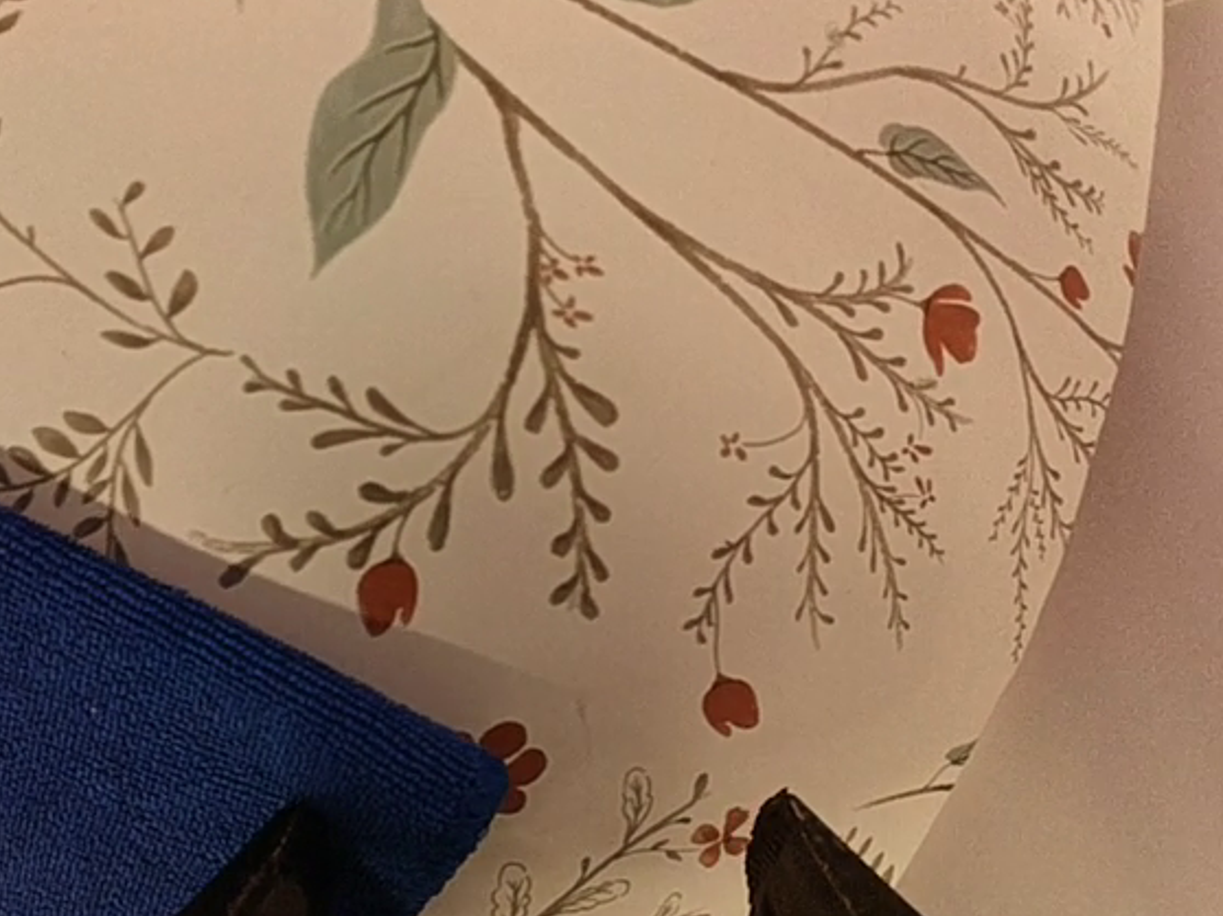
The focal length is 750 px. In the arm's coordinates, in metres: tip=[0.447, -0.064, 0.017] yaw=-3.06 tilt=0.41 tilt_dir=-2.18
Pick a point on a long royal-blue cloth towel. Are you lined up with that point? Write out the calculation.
Long royal-blue cloth towel: at (60, 741)
Going straight down, the gripper lands at: (520, 800)
Offset right in the picture ~ -0.065 m
Offset up in the picture ~ 0.017 m
Picture right, in the arm's axes = (cos(yaw), sin(yaw)) = (cos(-3.06), sin(-3.06)) = (-0.997, -0.082)
Picture up, in the arm's axes = (-sin(yaw), cos(yaw)) = (0.082, -0.997)
Move = offset right * picture right + offset up * picture up = -0.065 * (-0.997, -0.082) + 0.017 * (0.082, -0.997) = (0.066, -0.012) m
Target = tip + move = (0.447, -0.064) + (0.066, -0.012) = (0.513, -0.076) m
Distance to move = sqrt(0.066**2 + (-0.012)**2) = 0.067 m
Lined up (within 0.02 m)? 0.067 >= 0.02, so no
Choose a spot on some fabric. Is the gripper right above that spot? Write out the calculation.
Fabric: at (597, 331)
Going straight down, the gripper lands at: (520, 800)
Offset right in the picture ~ 0.012 m
Offset up in the picture ~ 0.068 m
Picture right, in the arm's axes = (cos(yaw), sin(yaw)) = (cos(-3.06), sin(-3.06)) = (-0.997, -0.082)
Picture up, in the arm's axes = (-sin(yaw), cos(yaw)) = (0.082, -0.997)
Move = offset right * picture right + offset up * picture up = 0.012 * (-0.997, -0.082) + 0.068 * (0.082, -0.997) = (-0.006, -0.069) m
Target = tip + move = (0.447, -0.064) + (-0.006, -0.069) = (0.441, -0.133) m
Distance to move = sqrt((-0.006)**2 + (-0.069)**2) = 0.069 m
Lined up (within 0.02 m)? 0.069 >= 0.02, so no
